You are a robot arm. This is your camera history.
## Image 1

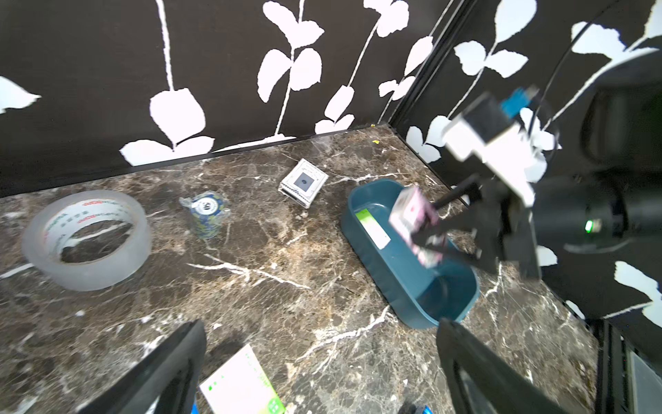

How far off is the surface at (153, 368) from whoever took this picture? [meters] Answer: roughly 0.067 m
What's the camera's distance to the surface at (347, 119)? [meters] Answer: roughly 0.667 m
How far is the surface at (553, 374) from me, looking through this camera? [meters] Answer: roughly 0.419 m
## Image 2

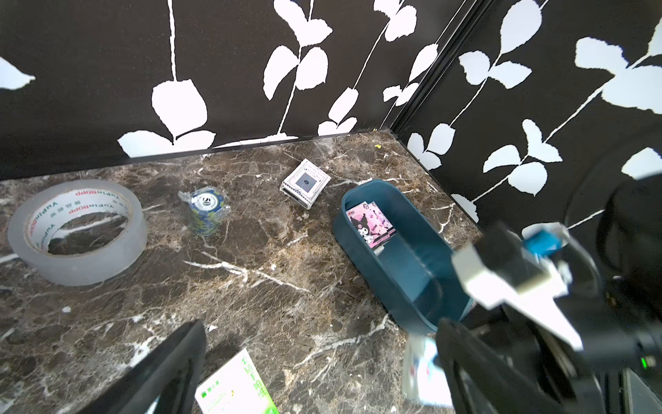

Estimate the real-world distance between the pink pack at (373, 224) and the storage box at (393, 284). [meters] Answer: roughly 0.095 m
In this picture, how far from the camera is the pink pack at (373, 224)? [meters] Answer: roughly 0.383 m
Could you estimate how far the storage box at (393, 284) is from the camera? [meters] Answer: roughly 0.326 m
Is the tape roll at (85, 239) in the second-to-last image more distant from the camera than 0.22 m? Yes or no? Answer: yes
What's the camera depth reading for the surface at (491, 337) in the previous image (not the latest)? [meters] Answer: roughly 0.418 m
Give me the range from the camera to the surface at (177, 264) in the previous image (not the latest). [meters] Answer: roughly 0.304 m
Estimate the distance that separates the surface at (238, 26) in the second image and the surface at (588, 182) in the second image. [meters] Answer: roughly 0.770 m
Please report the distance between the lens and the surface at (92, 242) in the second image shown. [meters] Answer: roughly 0.269 m
